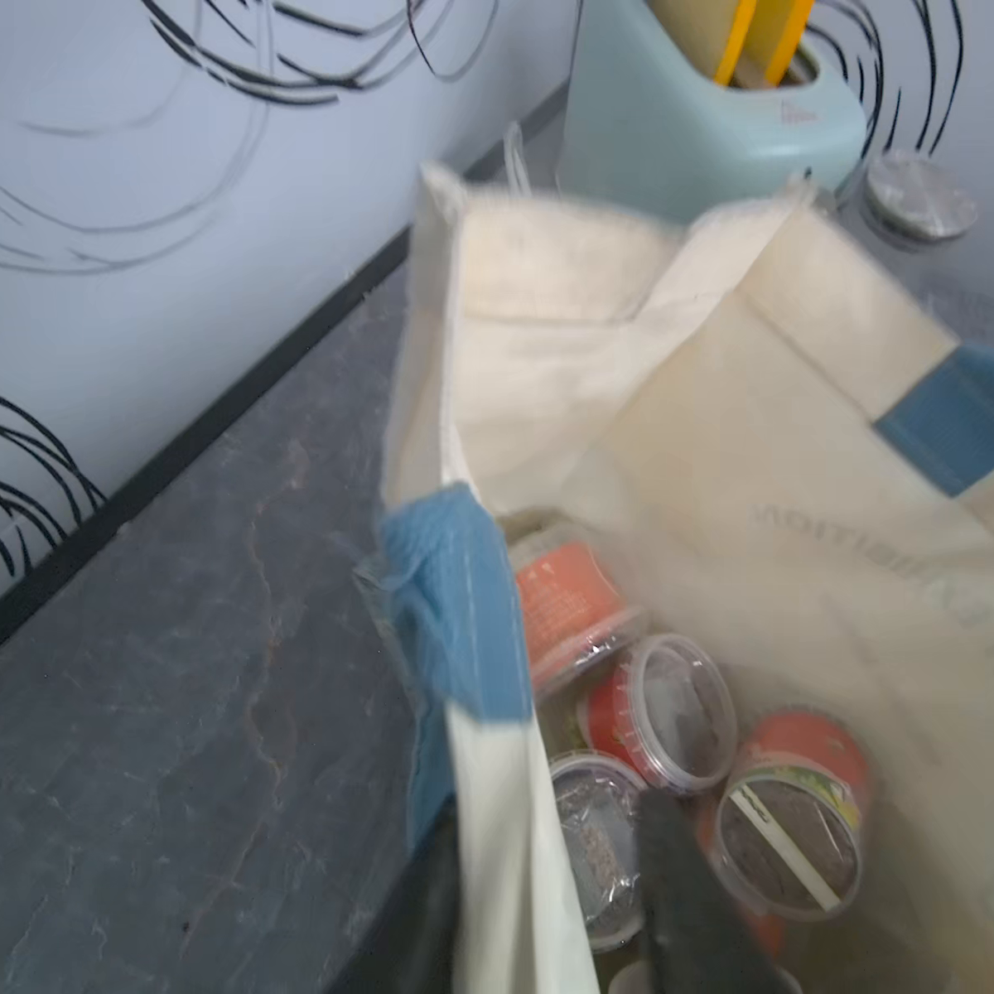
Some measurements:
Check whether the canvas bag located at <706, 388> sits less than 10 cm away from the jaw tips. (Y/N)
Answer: N
